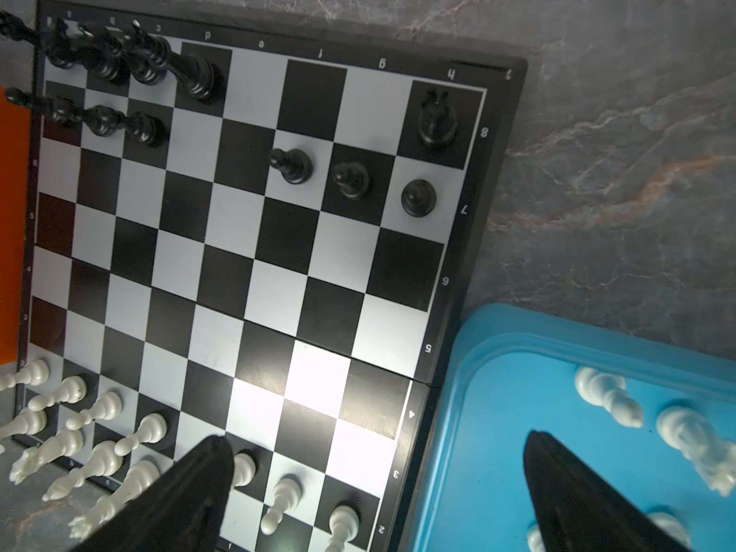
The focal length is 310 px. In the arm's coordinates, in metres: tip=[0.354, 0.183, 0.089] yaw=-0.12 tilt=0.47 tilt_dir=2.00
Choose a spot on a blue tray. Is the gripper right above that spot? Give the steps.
Blue tray: at (482, 428)
Where the gripper would land: (405, 370)
Error right in the image ≈ 0.037 m
Error up in the image ≈ -0.031 m
Image right, in the arm's axes = (cos(yaw), sin(yaw)) = (cos(-0.12), sin(-0.12)) = (0.993, -0.120)
Image up, in the arm's axes = (-sin(yaw), cos(yaw)) = (0.120, 0.993)
Move = error right × image right + error up × image up = 0.037 × (0.993, -0.120) + (-0.031) × (0.120, 0.993) = (0.033, -0.035) m
Target = tip + move = (0.354, 0.183) + (0.033, -0.035) = (0.387, 0.148) m
Length of the move = √(0.033² + (-0.035)²) = 0.048 m
Lined up (within 0.02 m)? 0.048 ≥ 0.02, so no
